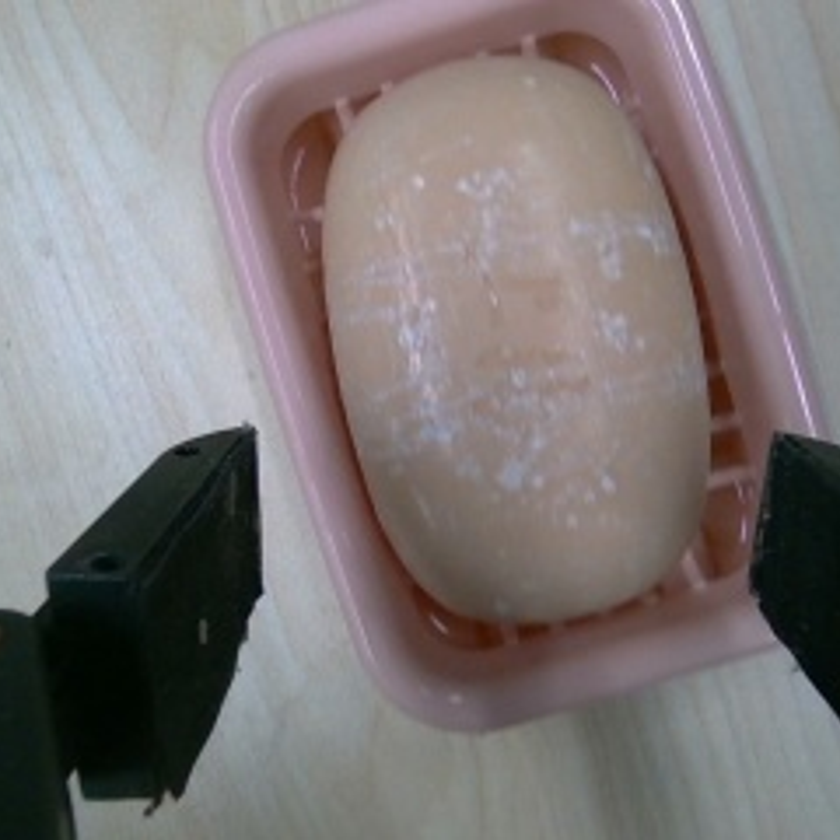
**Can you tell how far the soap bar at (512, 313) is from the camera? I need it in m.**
It's 0.113 m away.

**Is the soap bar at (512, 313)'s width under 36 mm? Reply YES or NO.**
NO.

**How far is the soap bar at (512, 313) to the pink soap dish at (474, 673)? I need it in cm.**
Looks like 6.0 cm.

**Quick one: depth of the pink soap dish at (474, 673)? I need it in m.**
The camera is 0.128 m from the pink soap dish at (474, 673).

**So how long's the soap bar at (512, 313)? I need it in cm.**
About 9.0 cm.

